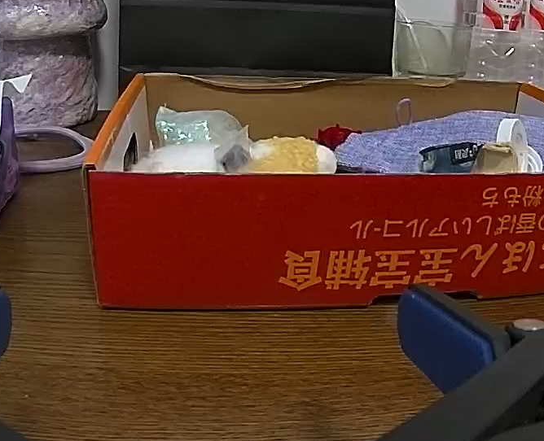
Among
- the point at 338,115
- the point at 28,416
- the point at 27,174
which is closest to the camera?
the point at 28,416

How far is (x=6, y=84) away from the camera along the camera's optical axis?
333mm

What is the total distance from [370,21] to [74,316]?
1.266 feet

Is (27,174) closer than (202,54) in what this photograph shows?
Yes

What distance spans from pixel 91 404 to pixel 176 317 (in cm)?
7.0

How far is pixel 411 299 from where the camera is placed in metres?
0.141

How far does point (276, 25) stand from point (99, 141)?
0.296 metres

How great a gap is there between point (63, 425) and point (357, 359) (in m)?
0.125

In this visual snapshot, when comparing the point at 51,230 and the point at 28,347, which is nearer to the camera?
the point at 28,347

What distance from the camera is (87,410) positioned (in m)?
0.219

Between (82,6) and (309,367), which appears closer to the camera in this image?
(309,367)

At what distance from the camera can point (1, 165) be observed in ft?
1.164

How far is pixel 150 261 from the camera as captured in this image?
0.895 feet

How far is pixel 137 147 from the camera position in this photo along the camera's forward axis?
401 millimetres

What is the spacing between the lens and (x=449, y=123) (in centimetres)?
40.6

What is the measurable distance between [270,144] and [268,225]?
0.084 metres

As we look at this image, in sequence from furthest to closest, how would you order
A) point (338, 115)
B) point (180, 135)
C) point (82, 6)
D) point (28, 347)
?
point (82, 6)
point (338, 115)
point (180, 135)
point (28, 347)

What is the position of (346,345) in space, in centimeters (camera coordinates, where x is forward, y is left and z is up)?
(26.9, -3.4, -5.6)

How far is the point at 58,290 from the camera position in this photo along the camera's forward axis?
297mm

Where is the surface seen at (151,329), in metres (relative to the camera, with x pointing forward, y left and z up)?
(0.273, 0.054, -0.051)

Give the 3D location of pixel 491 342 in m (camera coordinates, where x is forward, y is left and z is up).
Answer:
(0.107, -0.041, -0.024)

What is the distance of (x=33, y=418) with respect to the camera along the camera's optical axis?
0.693ft

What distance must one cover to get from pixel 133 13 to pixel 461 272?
14.99 inches
